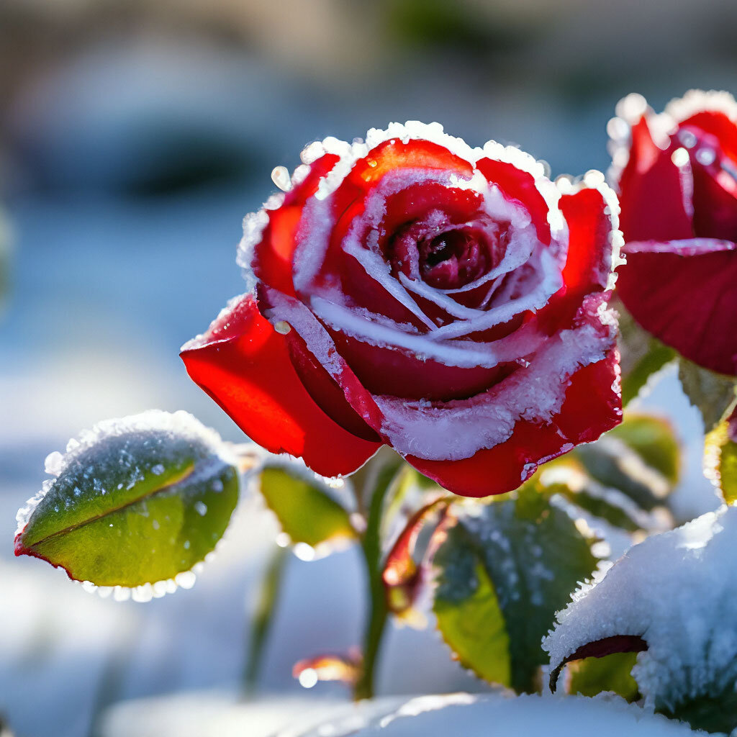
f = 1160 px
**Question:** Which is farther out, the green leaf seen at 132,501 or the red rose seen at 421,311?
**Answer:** The green leaf.

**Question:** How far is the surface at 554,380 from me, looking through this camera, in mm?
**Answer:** 191 millimeters.

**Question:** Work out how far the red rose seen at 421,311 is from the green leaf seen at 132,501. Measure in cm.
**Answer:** 7.4 centimeters.

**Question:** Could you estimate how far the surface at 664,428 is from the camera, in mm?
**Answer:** 317 millimeters.

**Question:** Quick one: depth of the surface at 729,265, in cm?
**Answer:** 22.0 centimeters.

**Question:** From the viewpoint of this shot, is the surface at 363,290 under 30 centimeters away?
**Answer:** Yes.

